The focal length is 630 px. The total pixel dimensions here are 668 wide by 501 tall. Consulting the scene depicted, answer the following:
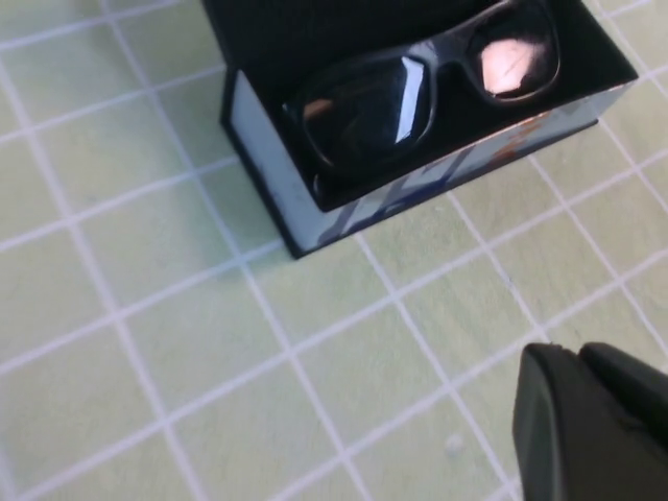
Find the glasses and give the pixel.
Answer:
(423, 88)

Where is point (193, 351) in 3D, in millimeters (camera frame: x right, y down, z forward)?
(-48, 32, 224)

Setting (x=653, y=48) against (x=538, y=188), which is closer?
(x=538, y=188)

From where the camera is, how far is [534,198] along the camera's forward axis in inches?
11.20

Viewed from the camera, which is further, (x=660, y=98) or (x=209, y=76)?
(x=660, y=98)

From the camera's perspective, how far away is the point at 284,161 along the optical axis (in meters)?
0.224

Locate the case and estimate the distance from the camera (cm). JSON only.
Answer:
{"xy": [272, 157], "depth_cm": 22.9}

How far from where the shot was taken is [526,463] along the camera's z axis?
0.107 metres

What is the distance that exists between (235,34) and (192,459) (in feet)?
0.485

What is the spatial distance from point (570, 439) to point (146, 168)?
206 mm

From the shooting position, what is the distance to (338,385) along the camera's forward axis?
23.1 centimetres

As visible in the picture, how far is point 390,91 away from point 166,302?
0.375 feet

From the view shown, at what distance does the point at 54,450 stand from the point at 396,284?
0.135 metres

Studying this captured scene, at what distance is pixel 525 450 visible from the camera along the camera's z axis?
0.356 ft

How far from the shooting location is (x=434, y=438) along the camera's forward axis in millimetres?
231

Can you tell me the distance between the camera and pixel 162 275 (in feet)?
0.764

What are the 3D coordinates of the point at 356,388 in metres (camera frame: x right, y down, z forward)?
(0.010, 0.047, 0.232)

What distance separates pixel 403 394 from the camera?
235 millimetres

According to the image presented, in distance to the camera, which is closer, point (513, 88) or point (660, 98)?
point (513, 88)
